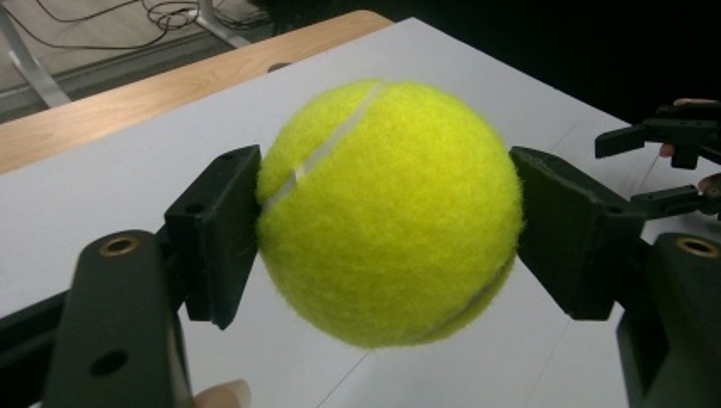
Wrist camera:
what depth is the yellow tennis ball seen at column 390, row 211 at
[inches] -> 3.1
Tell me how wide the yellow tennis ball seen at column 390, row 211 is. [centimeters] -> 6.6
